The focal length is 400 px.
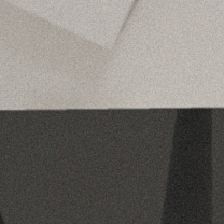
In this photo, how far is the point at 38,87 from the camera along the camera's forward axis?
170mm

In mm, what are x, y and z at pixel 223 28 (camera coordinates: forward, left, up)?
(139, -40, 31)

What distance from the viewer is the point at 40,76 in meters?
0.167

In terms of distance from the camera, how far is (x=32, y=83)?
0.169 meters

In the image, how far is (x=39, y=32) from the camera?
0.156 meters

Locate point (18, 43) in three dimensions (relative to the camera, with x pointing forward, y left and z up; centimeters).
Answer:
(16.1, 3.4, 2.6)

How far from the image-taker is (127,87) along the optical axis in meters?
0.161

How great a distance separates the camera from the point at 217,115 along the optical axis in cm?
107.3

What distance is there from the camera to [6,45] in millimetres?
162

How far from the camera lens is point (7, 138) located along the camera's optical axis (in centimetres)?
126.1

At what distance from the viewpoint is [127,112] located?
112.8 cm
